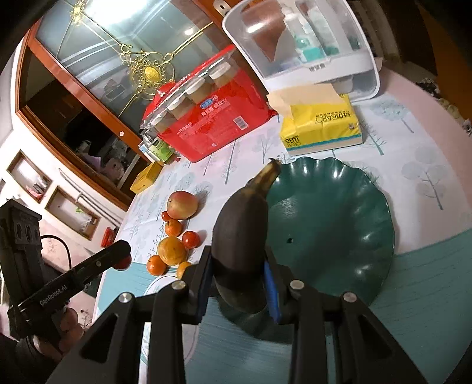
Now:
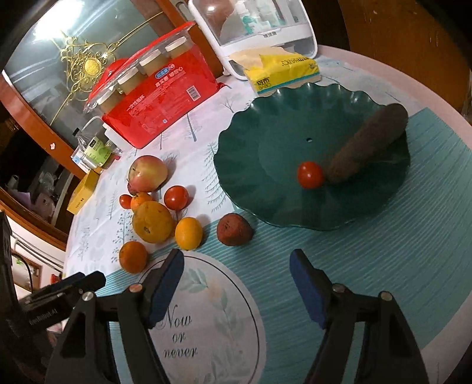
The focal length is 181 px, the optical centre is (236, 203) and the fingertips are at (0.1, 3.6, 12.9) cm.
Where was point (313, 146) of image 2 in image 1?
[290, 251]
